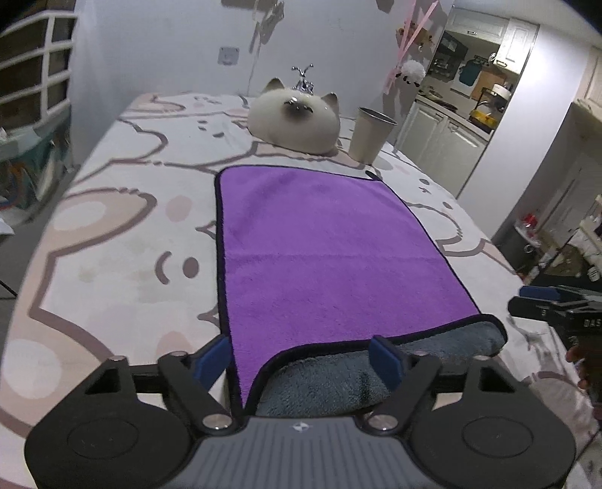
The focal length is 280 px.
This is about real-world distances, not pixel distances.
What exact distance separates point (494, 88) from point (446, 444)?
2357 millimetres

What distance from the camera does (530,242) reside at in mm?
1340

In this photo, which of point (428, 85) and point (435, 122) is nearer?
point (435, 122)

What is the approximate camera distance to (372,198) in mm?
403

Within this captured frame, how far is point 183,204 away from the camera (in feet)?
0.932

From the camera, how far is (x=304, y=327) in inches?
8.51

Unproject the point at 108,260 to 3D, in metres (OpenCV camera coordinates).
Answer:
(-0.169, -0.012, 0.206)

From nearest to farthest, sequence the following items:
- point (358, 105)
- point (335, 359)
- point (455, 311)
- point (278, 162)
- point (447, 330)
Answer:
point (335, 359)
point (447, 330)
point (455, 311)
point (278, 162)
point (358, 105)

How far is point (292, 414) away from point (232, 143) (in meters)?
0.425

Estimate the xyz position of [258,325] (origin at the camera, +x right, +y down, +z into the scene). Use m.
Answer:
(-0.031, 0.038, 0.205)

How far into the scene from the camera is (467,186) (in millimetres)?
1716

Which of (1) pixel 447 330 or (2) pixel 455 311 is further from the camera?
(2) pixel 455 311

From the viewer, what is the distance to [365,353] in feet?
0.620

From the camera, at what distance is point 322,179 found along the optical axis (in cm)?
39.8

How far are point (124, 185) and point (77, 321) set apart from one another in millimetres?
193

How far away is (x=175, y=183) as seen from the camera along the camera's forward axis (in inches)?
12.16

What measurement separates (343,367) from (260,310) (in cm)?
7.8

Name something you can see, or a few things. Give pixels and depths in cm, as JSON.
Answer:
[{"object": "purple towel", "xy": [320, 241], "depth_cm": 29.6}, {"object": "metal cup", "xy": [372, 135], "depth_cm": 47.7}, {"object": "table cover", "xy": [124, 233], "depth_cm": 23.2}, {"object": "white ceramic cat", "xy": [295, 122], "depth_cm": 43.2}]
